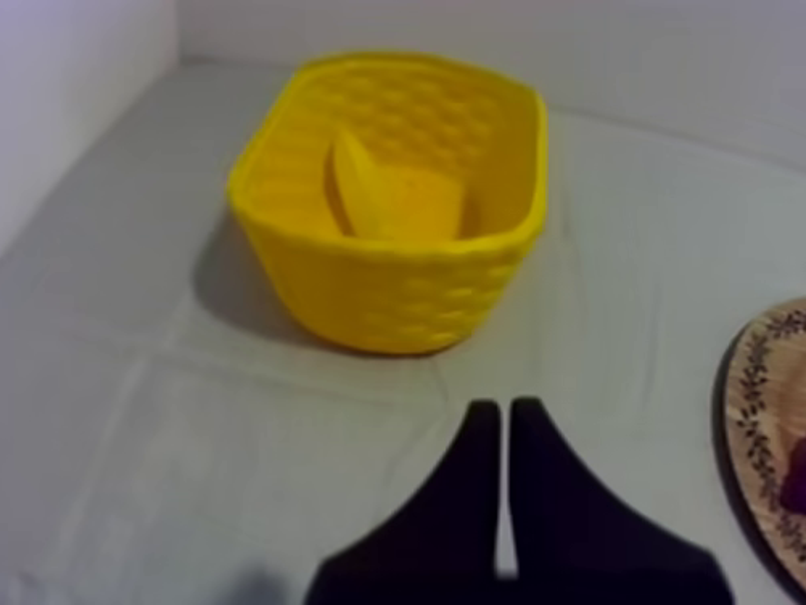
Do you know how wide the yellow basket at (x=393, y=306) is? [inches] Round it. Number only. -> 7
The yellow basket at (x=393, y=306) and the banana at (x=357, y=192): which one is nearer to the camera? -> yellow basket
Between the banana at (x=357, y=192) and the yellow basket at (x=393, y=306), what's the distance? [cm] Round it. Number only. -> 18
